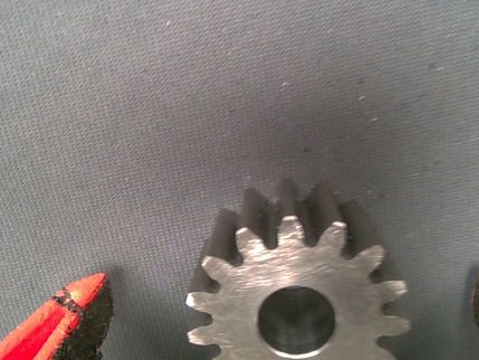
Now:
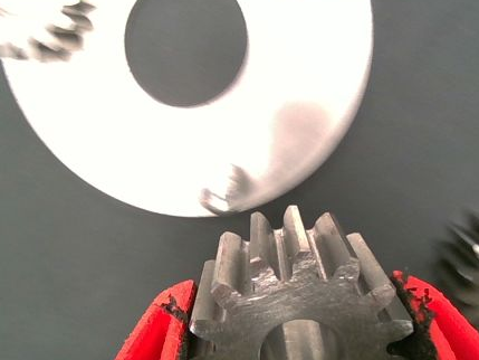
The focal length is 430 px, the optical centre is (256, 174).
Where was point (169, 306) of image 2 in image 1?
on the gripper
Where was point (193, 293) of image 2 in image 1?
on the gripper
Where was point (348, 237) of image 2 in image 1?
on the gripper
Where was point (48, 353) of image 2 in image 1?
out of view
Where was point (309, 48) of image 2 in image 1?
out of view
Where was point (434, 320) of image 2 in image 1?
on the gripper
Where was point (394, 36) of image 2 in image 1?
out of view
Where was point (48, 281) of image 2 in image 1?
out of view
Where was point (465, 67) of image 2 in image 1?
out of view
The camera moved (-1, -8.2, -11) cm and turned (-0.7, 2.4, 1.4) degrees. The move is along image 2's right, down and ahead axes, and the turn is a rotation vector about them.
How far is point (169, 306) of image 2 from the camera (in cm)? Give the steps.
In image 1: it moves with the camera, so can't triangulate
Estimated depth ~ 8.1 cm
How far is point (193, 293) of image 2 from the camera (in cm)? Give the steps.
In image 1: it moves with the camera, so can't triangulate
Estimated depth ~ 8.8 cm
